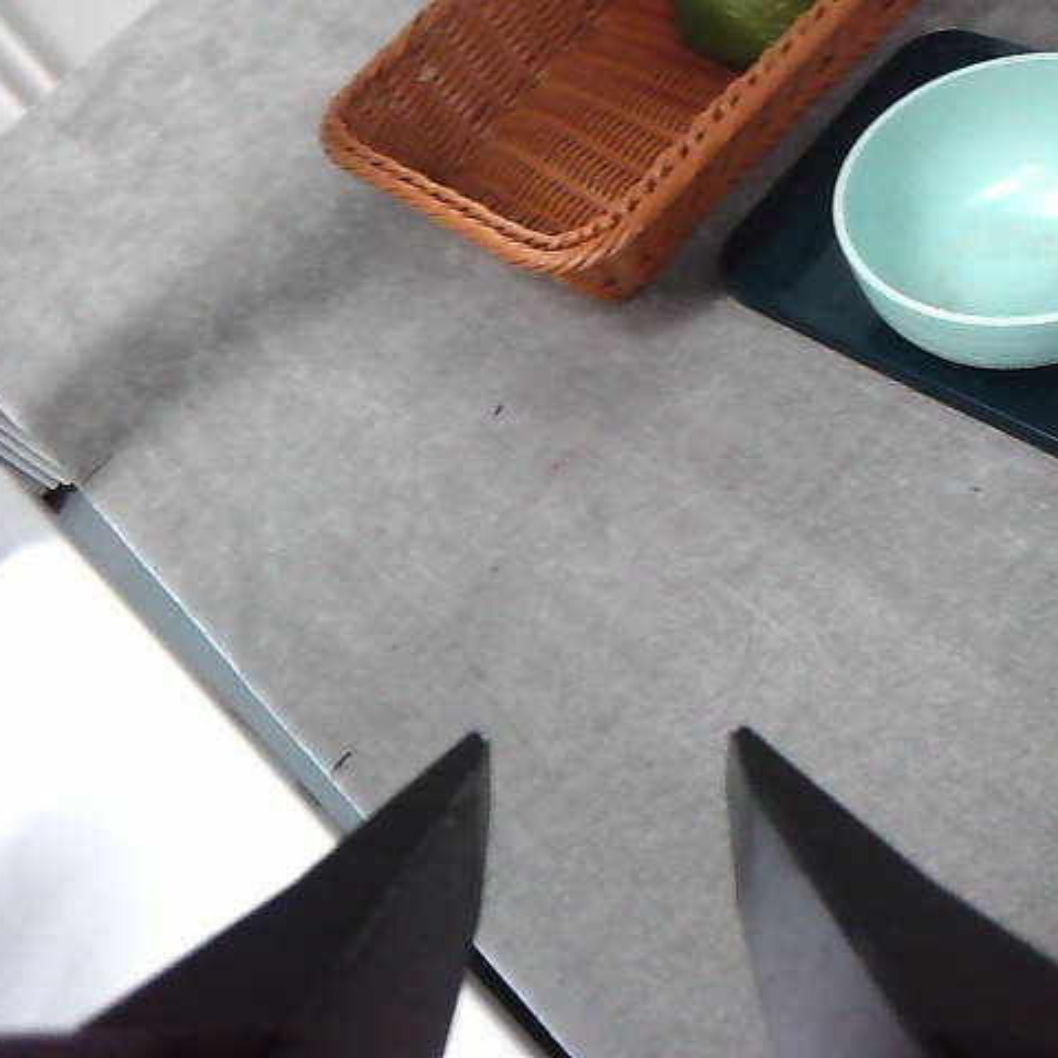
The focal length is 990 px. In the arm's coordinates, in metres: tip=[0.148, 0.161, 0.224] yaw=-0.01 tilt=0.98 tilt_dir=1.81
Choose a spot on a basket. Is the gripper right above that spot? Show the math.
Basket: pixel (558, 131)
Spot straight below the gripper: (843, 993)
Gap right in the image ≈ -0.088 m
Gap up in the image ≈ 0.386 m
Image right, in the arm's axes = (cos(yaw), sin(yaw)) = (cos(-0.01), sin(-0.01)) = (1.000, -0.010)
Image up, in the arm's axes = (-sin(yaw), cos(yaw)) = (0.010, 1.000)
Move = gap right · image right + gap up · image up = -0.088 · (1.000, -0.010) + 0.386 · (0.010, 1.000) = (-0.084, 0.387) m
New position = tip + move = (0.148, 0.161) + (-0.084, 0.387) = (0.064, 0.548) m
Distance to move = √((-0.084)² + 0.387²) = 0.396 m
Lined up (within 0.02 m)? 0.396 ≥ 0.02, so no
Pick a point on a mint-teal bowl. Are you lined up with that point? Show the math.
Mint-teal bowl: pixel (1019, 210)
Spot straight below the gripper: (843, 993)
Gap right in the image ≈ 0.100 m
Gap up in the image ≈ 0.265 m
Image right, in the arm's axes = (cos(yaw), sin(yaw)) = (cos(-0.01), sin(-0.01)) = (1.000, -0.010)
Image up, in the arm's axes = (-sin(yaw), cos(yaw)) = (0.010, 1.000)
Move = gap right · image right + gap up · image up = 0.100 · (1.000, -0.010) + 0.265 · (0.010, 1.000) = (0.103, 0.264) m
New position = tip + move = (0.148, 0.161) + (0.103, 0.264) = (0.251, 0.425) m
Distance to move = √(0.103² + 0.264²) = 0.283 m
Lined up (within 0.02 m)? 0.283 ≥ 0.02, so no
